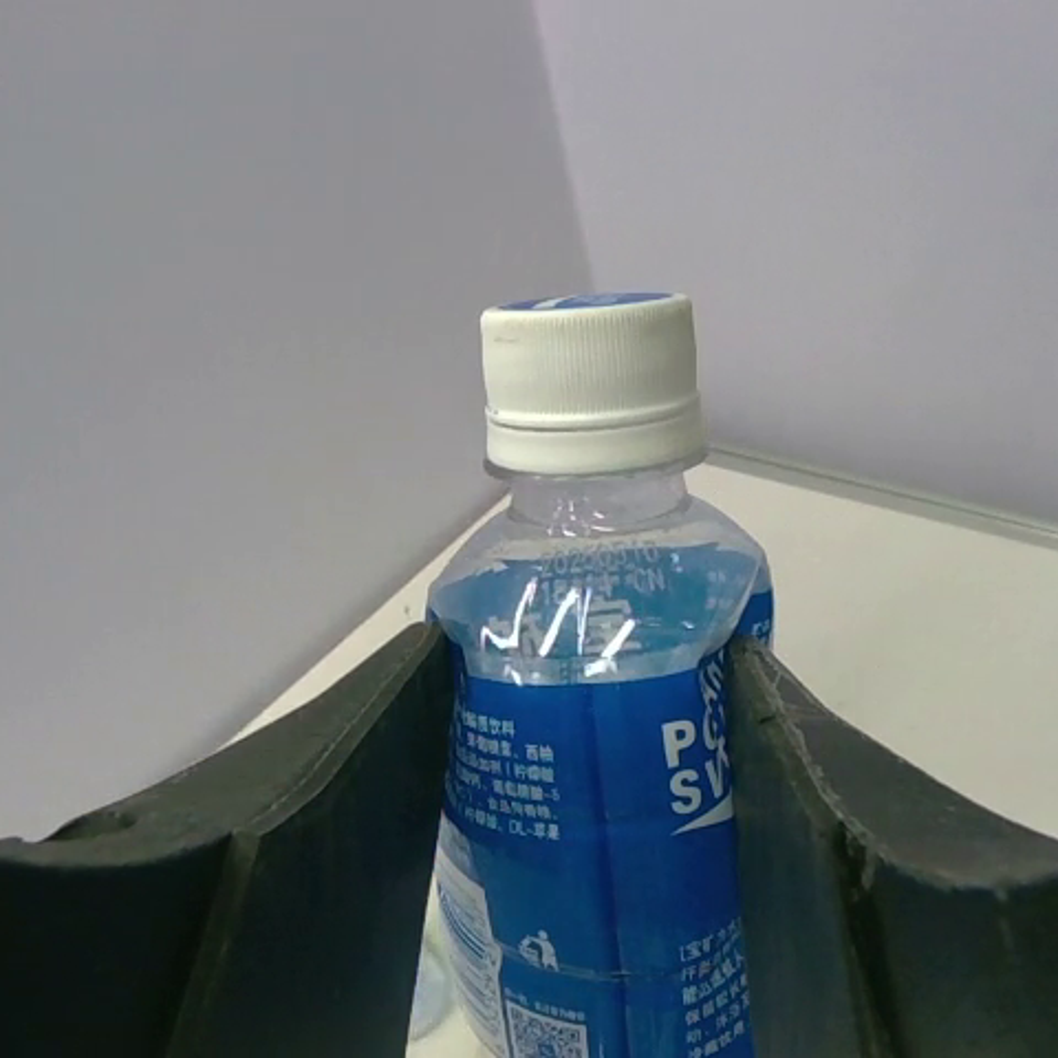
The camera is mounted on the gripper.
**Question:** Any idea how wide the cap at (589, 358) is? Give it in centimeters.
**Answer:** 2.8 cm

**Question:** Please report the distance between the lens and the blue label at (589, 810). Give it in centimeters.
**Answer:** 12.4 cm

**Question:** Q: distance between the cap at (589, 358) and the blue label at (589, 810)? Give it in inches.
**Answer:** 2.3 in

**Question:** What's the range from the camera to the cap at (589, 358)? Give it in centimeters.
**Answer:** 12.2 cm

